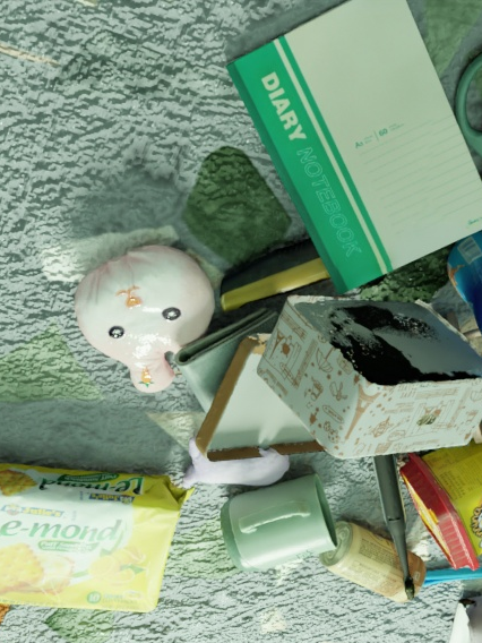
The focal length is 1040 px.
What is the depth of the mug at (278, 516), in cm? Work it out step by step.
Edge pixels: (223, 538), (330, 507)
Real size ≈ 11.4 cm
Size in pixels = √((330 − 223)² + (538 − 507)²) = 111 px
Depth = focal length × real size / size in pixels = 1040 × 11.4 / 111 = 106.8 cm
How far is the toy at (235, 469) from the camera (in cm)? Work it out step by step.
Edge pixels: (188, 451), (289, 467)
Real size ≈ 10.3 cm
Size in pixels = √((289 − 188)² + (467 − 451)²) = 102 px
Depth = focal length × real size / size in pixels = 1040 × 10.3 / 102 = 105.0 cm
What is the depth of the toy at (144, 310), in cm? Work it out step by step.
Edge pixels: (76, 286), (174, 380)
Real size ≈ 12.0 cm
Size in pixels = √((174 − 76)² + (380 − 286)²) = 136 px
Depth = focal length × real size / size in pixels = 1040 × 12.0 / 136 = 91.8 cm
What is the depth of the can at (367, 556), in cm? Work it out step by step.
Edge pixels: (337, 545), (423, 584)
Real size ≈ 10.5 cm
Size in pixels = √((423 − 337)² + (584 − 545)²) = 94 px
Depth = focal length × real size / size in pixels = 1040 × 10.5 / 94 = 116.2 cm
